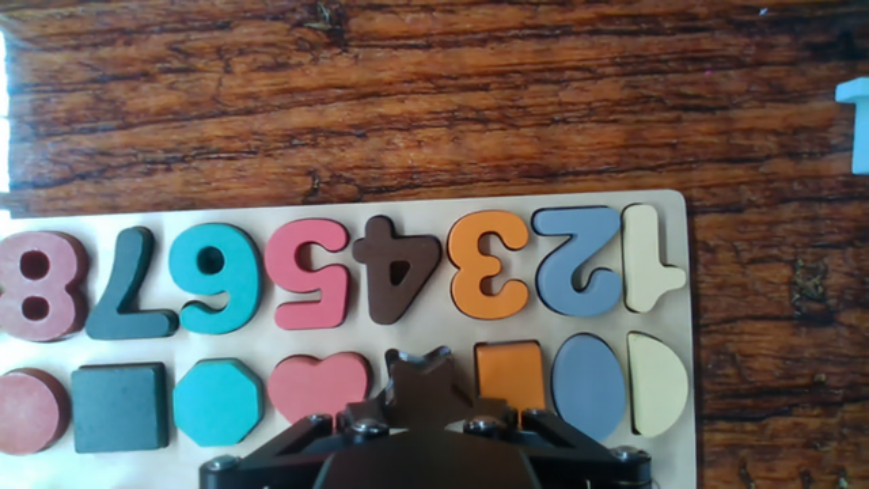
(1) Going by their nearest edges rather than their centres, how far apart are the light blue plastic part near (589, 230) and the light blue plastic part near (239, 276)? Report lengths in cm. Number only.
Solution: 11
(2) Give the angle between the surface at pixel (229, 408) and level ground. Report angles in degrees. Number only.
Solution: 2
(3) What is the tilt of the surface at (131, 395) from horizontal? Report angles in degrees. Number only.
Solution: 1
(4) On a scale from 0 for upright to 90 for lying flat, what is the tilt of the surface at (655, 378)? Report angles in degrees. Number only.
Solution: 86
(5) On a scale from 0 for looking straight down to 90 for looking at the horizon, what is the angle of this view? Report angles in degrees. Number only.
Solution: 3
